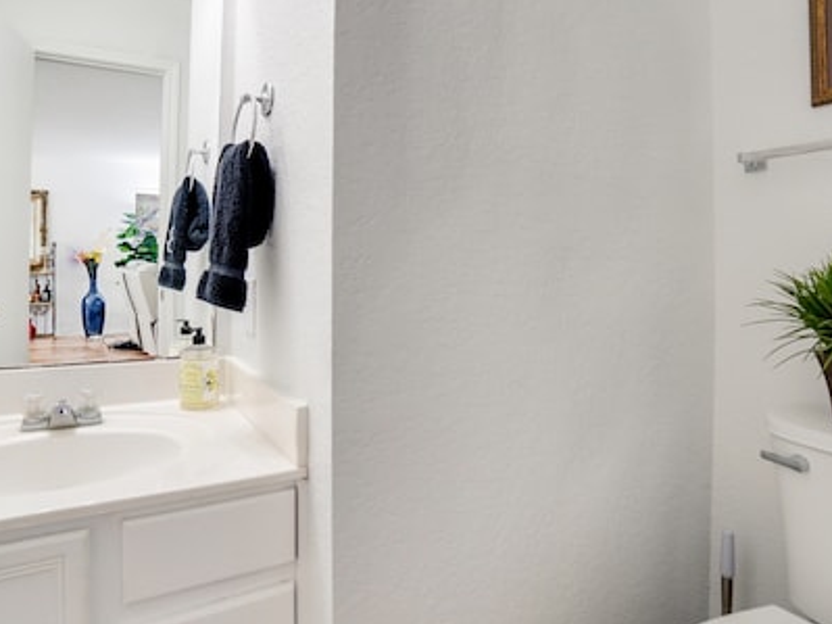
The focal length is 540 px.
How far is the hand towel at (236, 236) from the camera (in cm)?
106.8
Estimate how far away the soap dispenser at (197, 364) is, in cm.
130.7
